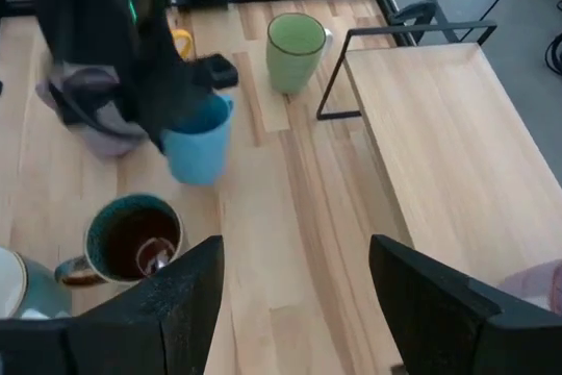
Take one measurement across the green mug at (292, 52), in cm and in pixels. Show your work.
Physical span ≈ 8.7 cm
Edge pixels: (267, 36), (315, 67)
Span in the image = √((315 − 267)² + (67 − 36)²) = 57 px
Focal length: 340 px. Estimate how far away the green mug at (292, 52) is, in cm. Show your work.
Depth = focal length × physical span / span in the image = 340 × 8.7 / 57 = 51.9 cm
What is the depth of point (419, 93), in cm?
41.8
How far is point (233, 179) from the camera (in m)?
0.51
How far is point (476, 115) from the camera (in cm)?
41.2
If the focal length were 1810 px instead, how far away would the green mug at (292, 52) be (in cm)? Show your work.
Depth = focal length × physical span / span in the image = 1810 × 8.7 / 57 = 276.3 cm
